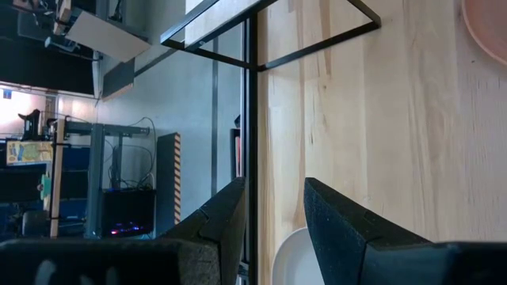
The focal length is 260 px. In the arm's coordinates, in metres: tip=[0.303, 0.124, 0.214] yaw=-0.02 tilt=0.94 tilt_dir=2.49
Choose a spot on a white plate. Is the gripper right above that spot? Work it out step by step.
White plate: pixel (296, 270)
Where the gripper would land: (430, 184)
Gap right in the picture: about -0.176 m
Gap up in the picture: about -0.122 m
Picture right, in the arm's axes = (cos(yaw), sin(yaw)) = (cos(-0.02), sin(-0.02)) = (1.000, -0.020)
Picture up, in the arm's axes = (-sin(yaw), cos(yaw)) = (0.020, 1.000)
Move = gap right * picture right + gap up * picture up = -0.176 * (1.000, -0.020) + (-0.122) * (0.020, 1.000) = (-0.178, -0.118) m
Target = tip + move = (0.303, 0.124) + (-0.178, -0.118) = (0.125, 0.006) m
Length of the move = sqrt((-0.178)^2 + (-0.118)^2) = 0.214 m
Lined up (within 0.02 m)? 0.214 >= 0.02, so no
